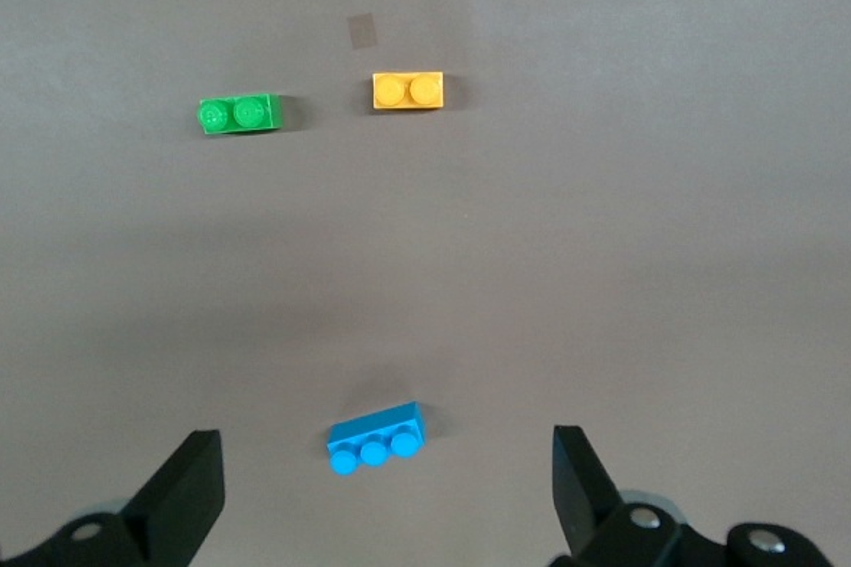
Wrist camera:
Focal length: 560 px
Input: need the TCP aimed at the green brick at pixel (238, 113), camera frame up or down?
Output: That's a move up.
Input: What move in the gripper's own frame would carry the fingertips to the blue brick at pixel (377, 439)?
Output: Head 40 millimeters to the left, 187 millimeters down and 385 millimeters forward.
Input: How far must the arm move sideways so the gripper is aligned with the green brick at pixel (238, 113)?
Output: Just about 155 millimeters to the left.
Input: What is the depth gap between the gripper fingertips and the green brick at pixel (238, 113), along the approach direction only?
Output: 341 millimeters more.
